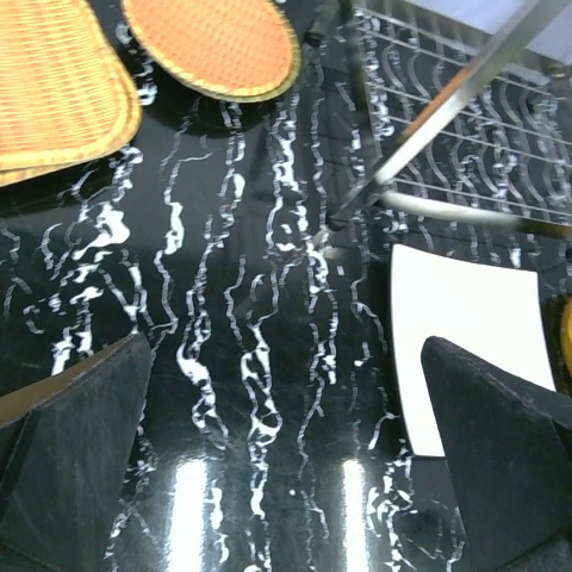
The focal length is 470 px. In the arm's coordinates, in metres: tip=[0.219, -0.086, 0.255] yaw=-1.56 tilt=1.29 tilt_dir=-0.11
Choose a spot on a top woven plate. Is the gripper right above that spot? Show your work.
Top woven plate: at (17, 80)
Going straight down, the gripper lands at: (163, 429)
Error right in the image: about -0.156 m
Error up in the image: about 0.265 m
Image right, in the arm's axes = (cos(yaw), sin(yaw)) = (cos(-1.56), sin(-1.56)) = (0.011, -1.000)
Image up, in the arm's axes = (-sin(yaw), cos(yaw)) = (1.000, 0.011)
Move = error right * image right + error up * image up = -0.156 * (0.011, -1.000) + 0.265 * (1.000, 0.011) = (0.263, 0.159) m
New position = tip + move = (0.219, -0.086) + (0.263, 0.159) = (0.482, 0.073) m
Length of the move = sqrt(0.263^2 + 0.159^2) = 0.307 m
Lined up (within 0.02 m)? 0.307 >= 0.02, so no
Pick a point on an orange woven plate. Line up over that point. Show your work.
Orange woven plate: at (231, 50)
Going straight down, the gripper lands at: (163, 429)
Error right in the image: about 0.018 m
Error up in the image: about 0.384 m
Image right, in the arm's axes = (cos(yaw), sin(yaw)) = (cos(-1.56), sin(-1.56)) = (0.011, -1.000)
Image up, in the arm's axes = (-sin(yaw), cos(yaw)) = (1.000, 0.011)
Move = error right * image right + error up * image up = 0.018 * (0.011, -1.000) + 0.384 * (1.000, 0.011) = (0.384, -0.014) m
New position = tip + move = (0.219, -0.086) + (0.384, -0.014) = (0.603, -0.100) m
Length of the move = sqrt(0.384^2 + (-0.014)^2) = 0.384 m
Lined up already (within 0.02 m)? 0.384 >= 0.02, so no
